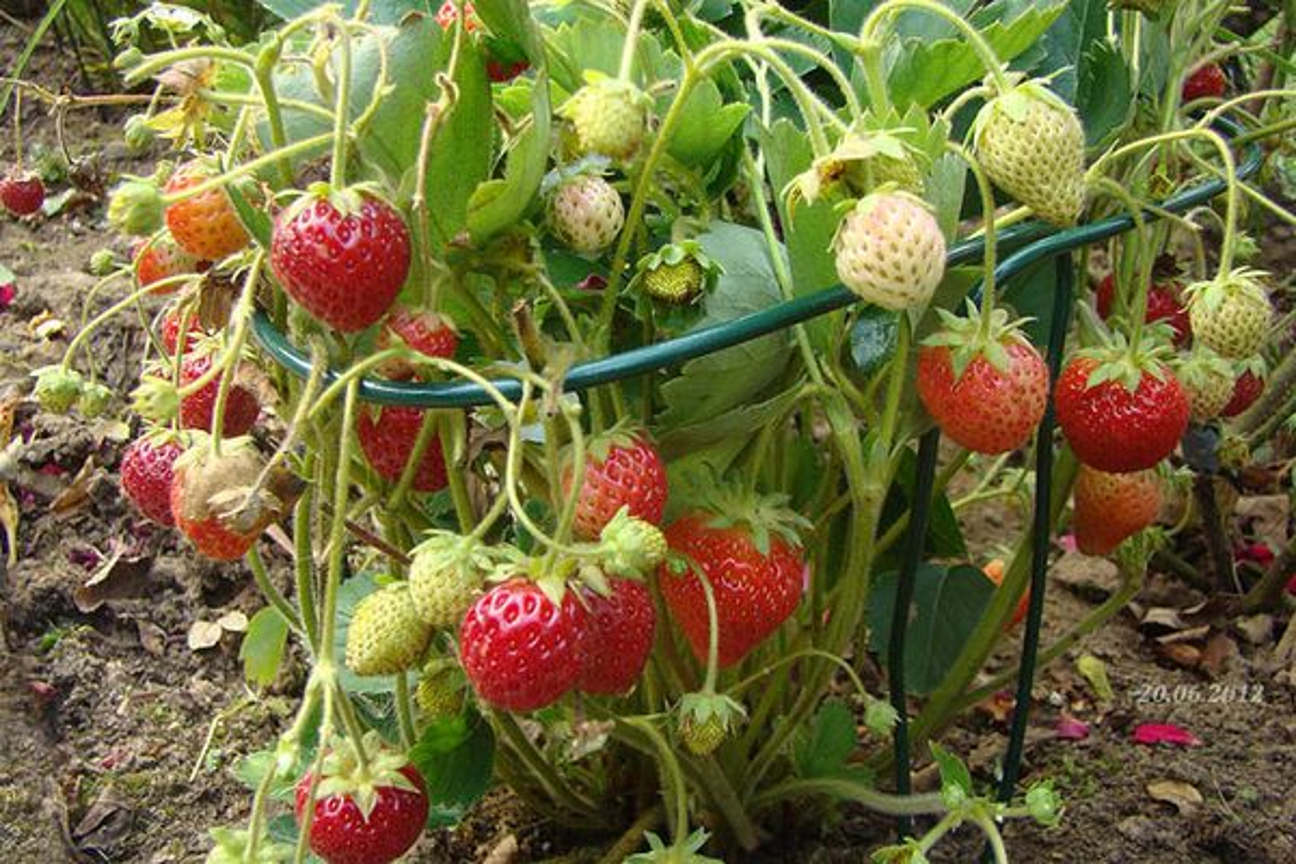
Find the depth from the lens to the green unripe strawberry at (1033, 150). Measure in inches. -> 20.2 inches
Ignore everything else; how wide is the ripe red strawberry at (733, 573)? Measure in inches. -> 1.4 inches
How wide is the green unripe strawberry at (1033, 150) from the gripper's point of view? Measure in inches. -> 0.9 inches
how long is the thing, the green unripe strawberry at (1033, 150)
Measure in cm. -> 3.3 centimeters
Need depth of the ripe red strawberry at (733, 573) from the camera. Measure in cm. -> 56.5 centimeters
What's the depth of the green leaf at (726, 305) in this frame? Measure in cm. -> 56.1 centimeters
